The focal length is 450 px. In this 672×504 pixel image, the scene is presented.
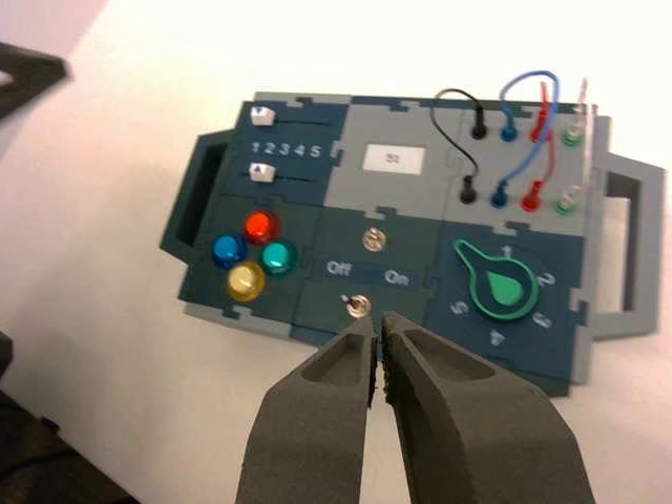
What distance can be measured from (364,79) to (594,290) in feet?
1.121

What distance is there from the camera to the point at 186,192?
1.381 ft

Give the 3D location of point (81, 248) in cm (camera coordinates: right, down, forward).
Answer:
(-30.9, -0.4, 54.8)

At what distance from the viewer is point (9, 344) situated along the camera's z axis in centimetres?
41.1

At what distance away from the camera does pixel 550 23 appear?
0.462 meters

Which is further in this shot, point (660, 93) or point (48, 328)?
point (48, 328)

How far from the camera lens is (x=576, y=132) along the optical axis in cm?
32.8

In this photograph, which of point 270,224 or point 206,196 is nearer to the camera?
point 270,224

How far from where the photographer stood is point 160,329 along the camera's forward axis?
18.89 inches

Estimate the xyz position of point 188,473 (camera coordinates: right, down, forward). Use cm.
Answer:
(-14.0, 21.1, 42.5)

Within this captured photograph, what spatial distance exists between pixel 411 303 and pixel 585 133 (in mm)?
183

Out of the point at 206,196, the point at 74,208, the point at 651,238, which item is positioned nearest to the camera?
the point at 651,238

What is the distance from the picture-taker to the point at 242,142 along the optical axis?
0.421 m

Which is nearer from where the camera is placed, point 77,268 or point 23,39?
point 77,268

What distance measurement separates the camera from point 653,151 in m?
0.390

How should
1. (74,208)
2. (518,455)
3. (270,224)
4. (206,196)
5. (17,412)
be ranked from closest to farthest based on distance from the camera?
(518,455)
(270,224)
(206,196)
(17,412)
(74,208)

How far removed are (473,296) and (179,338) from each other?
315 mm

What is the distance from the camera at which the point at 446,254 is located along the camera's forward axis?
0.331 m

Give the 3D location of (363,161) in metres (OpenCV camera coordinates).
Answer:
(0.024, -0.077, 0.378)

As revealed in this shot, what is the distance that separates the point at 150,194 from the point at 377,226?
325mm

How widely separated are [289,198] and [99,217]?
0.304 metres

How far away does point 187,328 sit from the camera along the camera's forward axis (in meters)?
0.471

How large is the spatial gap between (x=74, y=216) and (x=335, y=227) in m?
0.390
